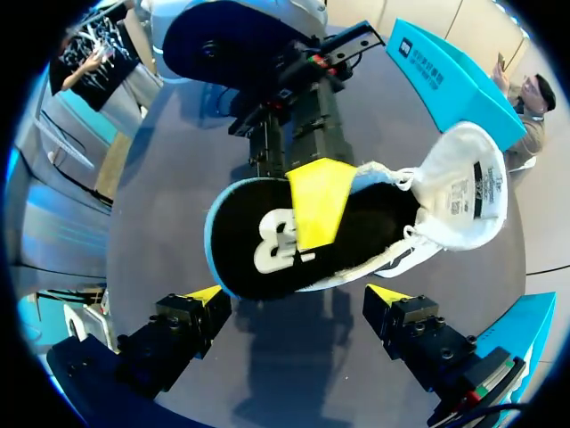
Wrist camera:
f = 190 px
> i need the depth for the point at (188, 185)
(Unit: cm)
23.0 cm.
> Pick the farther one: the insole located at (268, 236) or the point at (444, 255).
The point at (444, 255) is farther.
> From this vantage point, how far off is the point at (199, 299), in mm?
Depth: 81 mm.
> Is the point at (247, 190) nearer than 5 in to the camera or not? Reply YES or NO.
YES.
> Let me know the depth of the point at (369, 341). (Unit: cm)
The camera is 18.2 cm from the point at (369, 341).
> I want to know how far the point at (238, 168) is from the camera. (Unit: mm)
It's 236 mm away.
